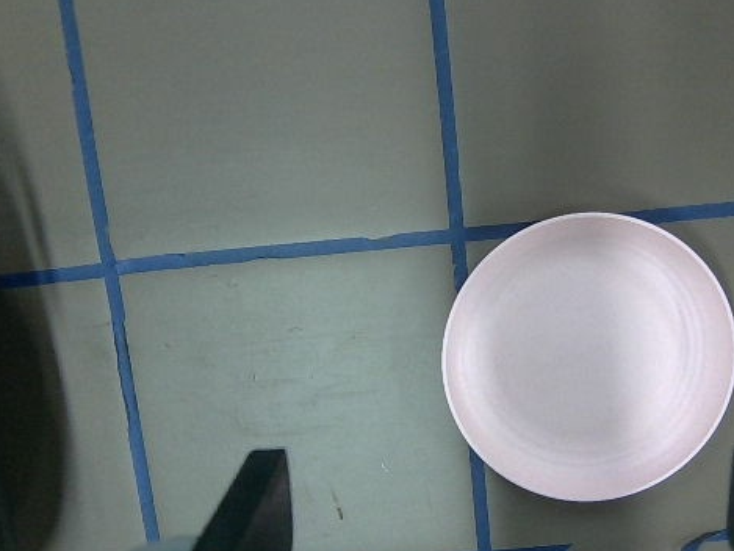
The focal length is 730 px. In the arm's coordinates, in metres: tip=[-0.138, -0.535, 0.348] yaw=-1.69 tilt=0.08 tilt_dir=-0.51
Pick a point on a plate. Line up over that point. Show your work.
Plate: pixel (590, 342)
Where the gripper would land: (469, 285)
Gap right in the picture: about 0.084 m
Gap up in the picture: about -0.044 m
Picture right, in the arm's axes = (cos(yaw), sin(yaw)) = (cos(-1.69), sin(-1.69)) = (-0.119, -0.993)
Picture up, in the arm's axes = (-sin(yaw), cos(yaw)) = (0.993, -0.119)
Move = gap right * picture right + gap up * picture up = 0.084 * (-0.119, -0.993) + (-0.044) * (0.993, -0.119) = (-0.054, -0.078) m
Target = tip + move = (-0.138, -0.535) + (-0.054, -0.078) = (-0.192, -0.613) m
Length of the move = sqrt((-0.054)^2 + (-0.078)^2) = 0.095 m
Lined up before the move (within 0.02 m)? 0.095 >= 0.02, so no
